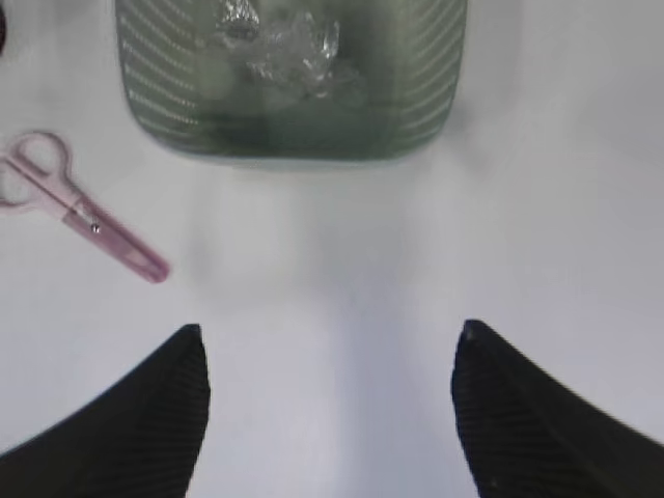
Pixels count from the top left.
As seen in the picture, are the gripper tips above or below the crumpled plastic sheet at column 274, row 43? Below.
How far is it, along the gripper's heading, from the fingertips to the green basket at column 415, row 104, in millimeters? 184mm.
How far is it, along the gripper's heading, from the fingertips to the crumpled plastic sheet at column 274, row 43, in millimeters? 232mm.
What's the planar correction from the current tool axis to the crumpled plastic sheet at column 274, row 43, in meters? 0.029m to the left, then 0.048m up.
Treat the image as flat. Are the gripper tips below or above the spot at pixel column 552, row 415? Above.
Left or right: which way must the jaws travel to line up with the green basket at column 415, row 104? Right.
